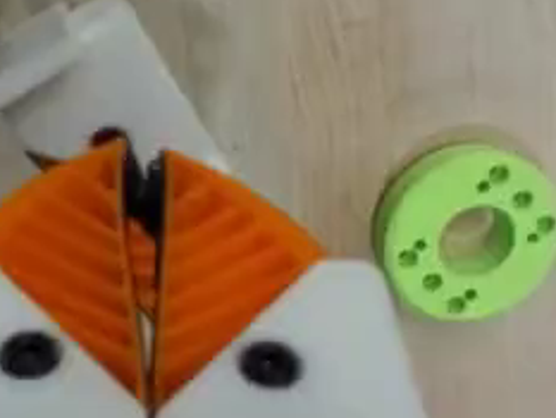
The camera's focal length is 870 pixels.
Q: How far away from the viewer does the white holder at pixel (72, 70) sit?
A: 0.199 m
Q: Which is further into the scene, the spot at pixel (270, 321) or the green disc at pixel (468, 230)?
A: the green disc at pixel (468, 230)
Q: Which one is closer up, the spot at pixel (380, 94) or the spot at pixel (99, 206)?
A: the spot at pixel (99, 206)
Q: Is the spot at pixel (170, 60) farther from the camera than the spot at pixel (359, 254), or is it the other way around?
A: the spot at pixel (359, 254)
Q: Please tell me the depth of the spot at pixel (344, 51) as seen from the camera.
A: 0.407 m
Q: Check whether the distance from the camera to the spot at pixel (280, 314) is below 0.1 m.
A: nope
Q: how far away is the spot at pixel (280, 314) from the white holder at pixel (72, 70)
A: 0.092 m
